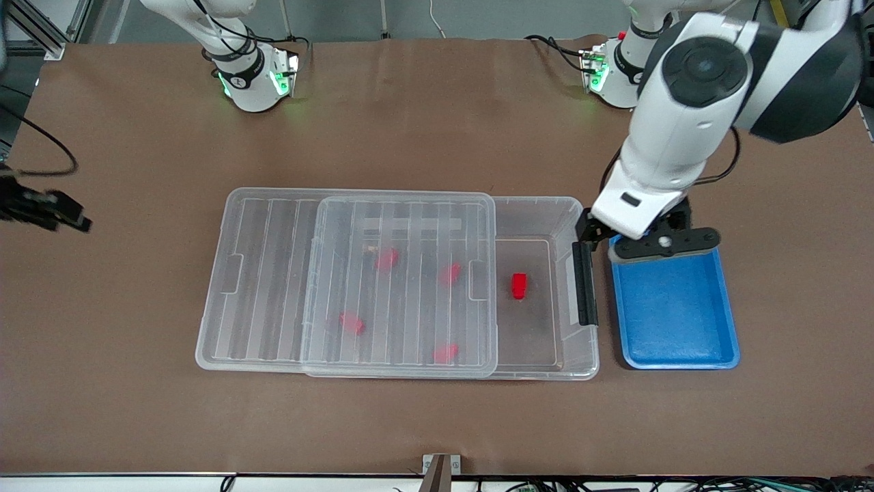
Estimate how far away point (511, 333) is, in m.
1.064
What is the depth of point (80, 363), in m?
1.050
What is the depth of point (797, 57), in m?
0.419
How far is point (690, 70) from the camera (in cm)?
39.7
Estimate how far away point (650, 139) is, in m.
0.442
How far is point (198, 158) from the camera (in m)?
1.251
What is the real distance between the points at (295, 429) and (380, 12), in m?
2.304
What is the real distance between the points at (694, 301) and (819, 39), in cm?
77.6
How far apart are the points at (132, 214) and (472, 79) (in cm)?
100.0
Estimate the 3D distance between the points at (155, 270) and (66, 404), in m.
0.343
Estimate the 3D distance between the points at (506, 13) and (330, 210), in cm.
206.5
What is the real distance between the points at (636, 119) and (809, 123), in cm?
15.4
